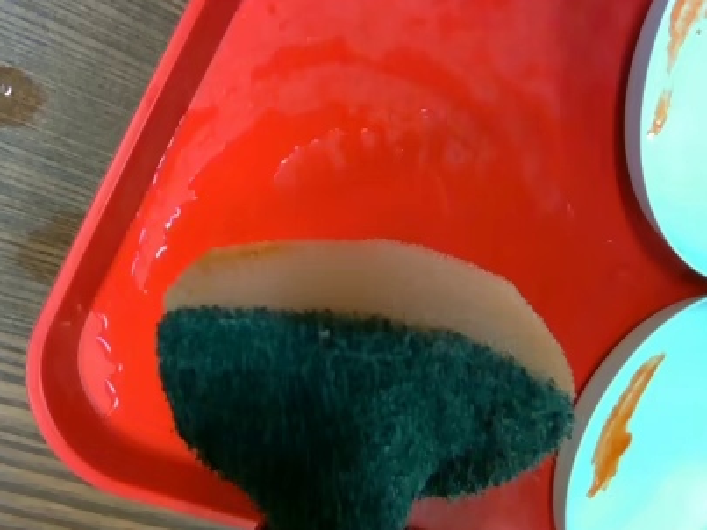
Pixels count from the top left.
If the dirty plate at (672, 509) were picked up and set down at the green scouring sponge, it would have traveled across the image to the left.
the depth move for the green scouring sponge to reach the dirty plate at (672, 509), relative to the camera, is farther
In image terms, the vertical direction the dirty plate at (672, 509) must move to reach the green scouring sponge is up.
